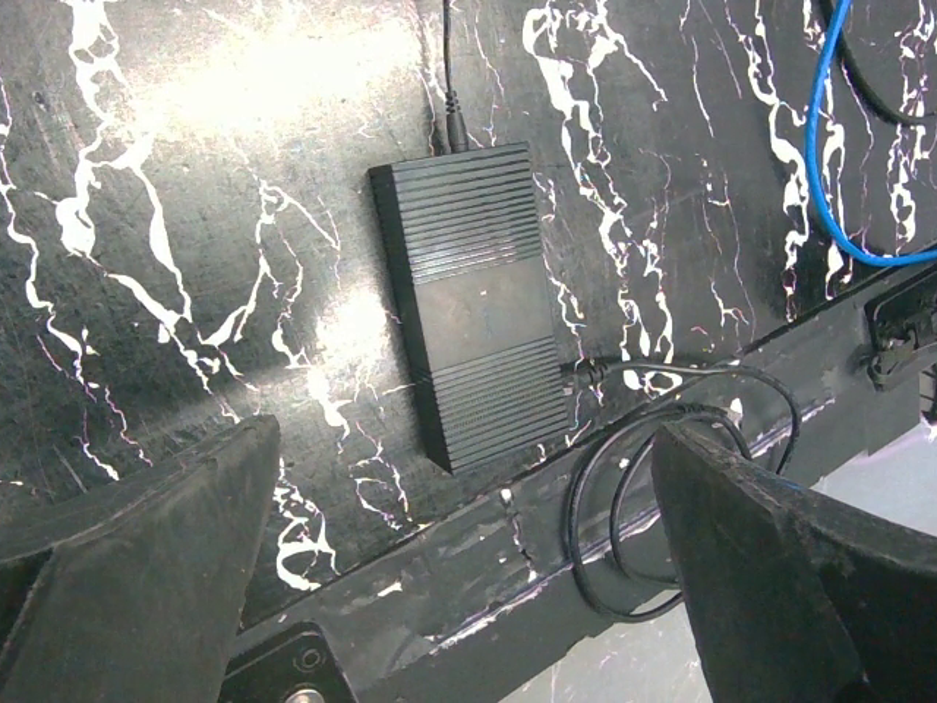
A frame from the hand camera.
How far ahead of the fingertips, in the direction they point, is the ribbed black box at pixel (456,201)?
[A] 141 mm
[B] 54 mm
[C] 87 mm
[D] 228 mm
[A] 141 mm
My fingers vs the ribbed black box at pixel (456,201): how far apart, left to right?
5 mm left
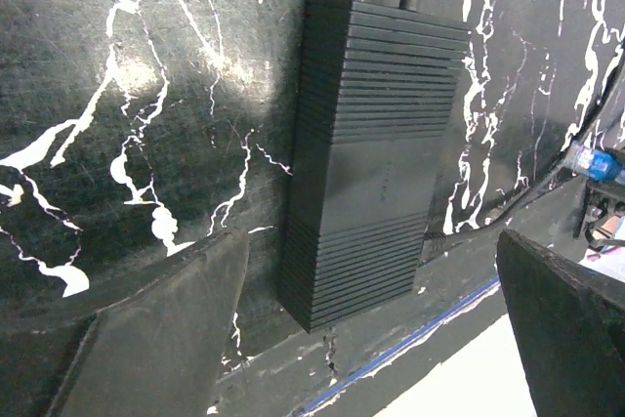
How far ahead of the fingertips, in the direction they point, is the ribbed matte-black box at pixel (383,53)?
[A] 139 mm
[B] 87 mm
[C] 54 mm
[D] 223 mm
[C] 54 mm
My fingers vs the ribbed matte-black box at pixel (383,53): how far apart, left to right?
5 mm right
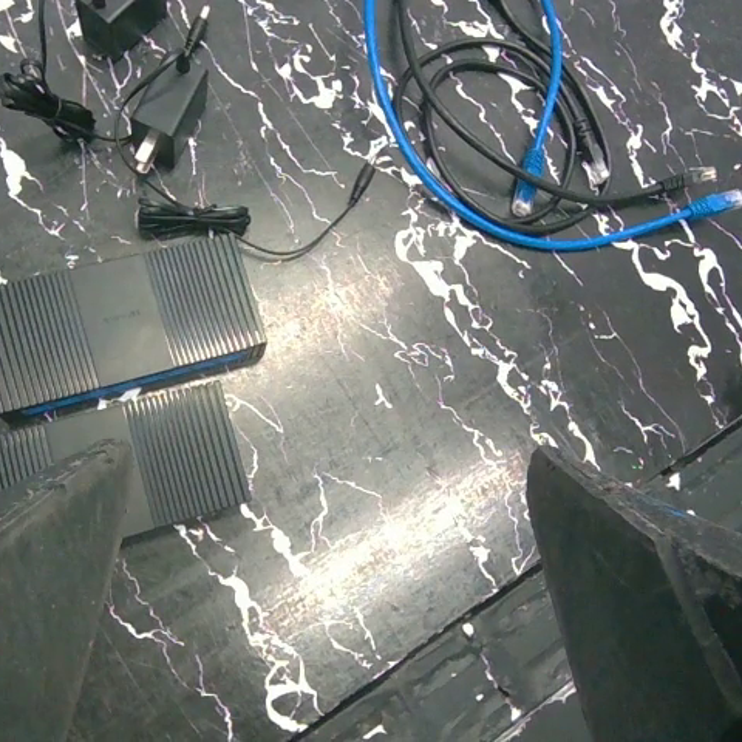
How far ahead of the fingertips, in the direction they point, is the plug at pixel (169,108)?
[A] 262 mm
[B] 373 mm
[A] 262 mm
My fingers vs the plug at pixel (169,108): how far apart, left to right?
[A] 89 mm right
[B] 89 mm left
[B] 89 mm left
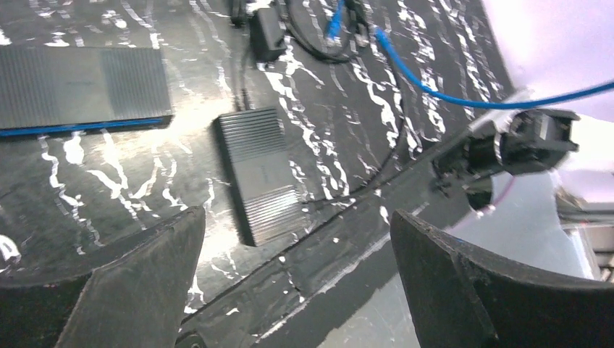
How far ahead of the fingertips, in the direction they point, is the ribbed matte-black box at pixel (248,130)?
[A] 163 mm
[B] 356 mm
[A] 163 mm
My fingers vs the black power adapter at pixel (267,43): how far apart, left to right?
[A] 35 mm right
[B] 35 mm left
[B] 35 mm left
